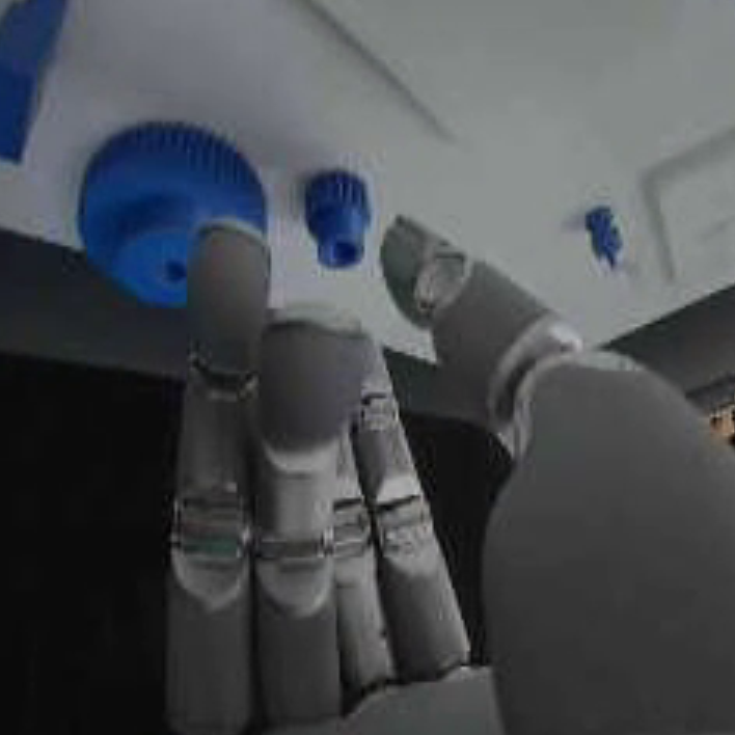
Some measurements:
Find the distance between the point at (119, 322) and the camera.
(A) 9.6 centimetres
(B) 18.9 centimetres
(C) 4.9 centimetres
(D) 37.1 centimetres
B
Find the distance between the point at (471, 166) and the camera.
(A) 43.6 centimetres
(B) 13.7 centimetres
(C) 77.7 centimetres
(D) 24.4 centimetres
B
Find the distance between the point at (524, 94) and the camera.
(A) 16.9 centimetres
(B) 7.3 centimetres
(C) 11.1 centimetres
C
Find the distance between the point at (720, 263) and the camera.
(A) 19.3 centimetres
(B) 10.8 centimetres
A
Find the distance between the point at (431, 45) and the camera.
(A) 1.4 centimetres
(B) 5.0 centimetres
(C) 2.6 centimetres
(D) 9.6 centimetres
D
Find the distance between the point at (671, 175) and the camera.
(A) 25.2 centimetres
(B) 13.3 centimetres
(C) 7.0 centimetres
B
